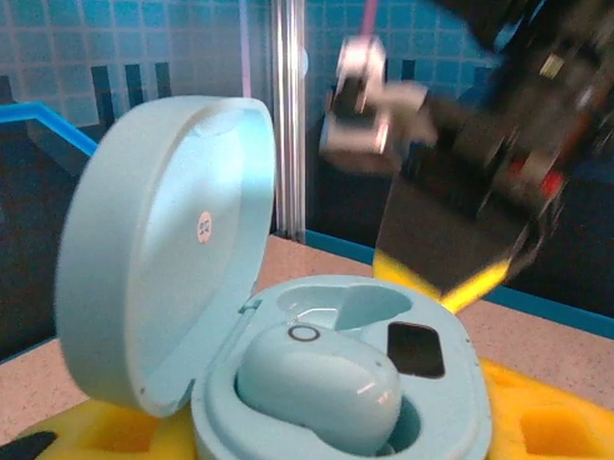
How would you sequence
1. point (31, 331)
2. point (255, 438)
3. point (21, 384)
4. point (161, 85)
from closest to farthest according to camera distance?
point (255, 438) → point (21, 384) → point (31, 331) → point (161, 85)

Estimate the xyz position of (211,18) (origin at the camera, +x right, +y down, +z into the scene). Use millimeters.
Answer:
(-132, -295, 671)

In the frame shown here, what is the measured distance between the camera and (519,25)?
0.745 ft

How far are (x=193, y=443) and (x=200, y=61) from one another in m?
0.673

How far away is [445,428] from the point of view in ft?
0.215

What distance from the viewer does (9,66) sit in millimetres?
501

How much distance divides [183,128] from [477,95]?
0.629 m

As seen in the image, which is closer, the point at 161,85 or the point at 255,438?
the point at 255,438

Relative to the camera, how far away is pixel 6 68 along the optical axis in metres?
0.499

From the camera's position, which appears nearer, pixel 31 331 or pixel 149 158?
pixel 149 158

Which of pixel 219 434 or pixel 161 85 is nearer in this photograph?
pixel 219 434

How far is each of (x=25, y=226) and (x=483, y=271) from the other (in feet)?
1.720

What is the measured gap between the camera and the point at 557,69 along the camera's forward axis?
0.200 metres

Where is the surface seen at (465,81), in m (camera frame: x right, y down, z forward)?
(0.213, -0.199, 0.631)

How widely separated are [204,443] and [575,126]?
199mm

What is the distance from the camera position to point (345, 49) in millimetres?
250

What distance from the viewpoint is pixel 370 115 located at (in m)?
0.245

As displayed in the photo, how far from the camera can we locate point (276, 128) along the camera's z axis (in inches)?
32.09

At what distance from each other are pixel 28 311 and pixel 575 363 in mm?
616

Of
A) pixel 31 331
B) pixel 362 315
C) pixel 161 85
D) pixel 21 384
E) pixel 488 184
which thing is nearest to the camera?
pixel 362 315

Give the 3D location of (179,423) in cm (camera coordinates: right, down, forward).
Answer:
(-1.9, 2.9, 7.6)

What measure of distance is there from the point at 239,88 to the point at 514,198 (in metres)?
0.622

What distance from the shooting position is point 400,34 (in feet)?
2.185
